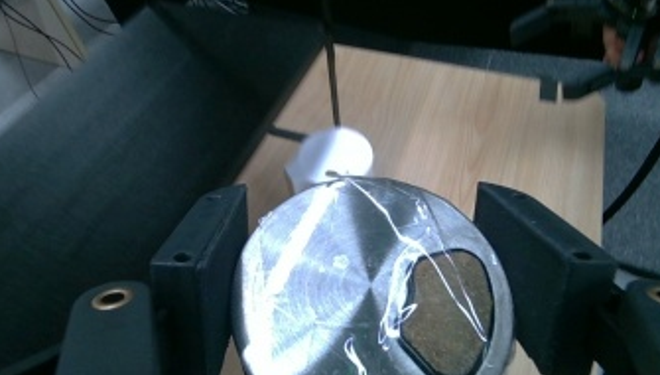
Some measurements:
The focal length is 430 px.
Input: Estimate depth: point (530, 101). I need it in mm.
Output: 680 millimeters
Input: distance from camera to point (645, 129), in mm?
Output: 1369 millimeters
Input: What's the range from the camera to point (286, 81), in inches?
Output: 16.3 inches
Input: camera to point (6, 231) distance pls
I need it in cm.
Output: 31.8 centimeters
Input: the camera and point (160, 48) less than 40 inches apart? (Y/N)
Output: Y
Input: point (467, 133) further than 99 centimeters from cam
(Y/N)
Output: N
